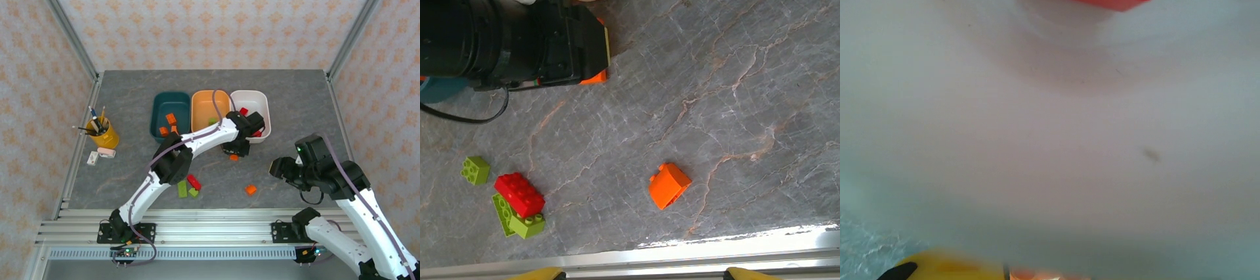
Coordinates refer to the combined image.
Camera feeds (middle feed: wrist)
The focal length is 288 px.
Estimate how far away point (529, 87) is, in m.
0.234
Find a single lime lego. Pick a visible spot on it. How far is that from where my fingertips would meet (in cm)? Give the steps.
Where the fingertips would meet: at (643, 279), depth ≈ 9.3 cm
Single lime lego: at (476, 169), depth ≈ 41.4 cm
Ahead = object depth - fingertip depth = 41.4 - 9.3 = 32.1 cm
Right of the fingertips ≈ -24.2 cm
Down from the fingertips ≈ -3.8 cm
Total distance = √(ahead² + right² + down²) = √(32.1² + (-24.2)² + (-3.8)²) = 40.4 cm
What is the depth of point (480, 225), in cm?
46.1
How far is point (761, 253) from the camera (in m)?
0.269
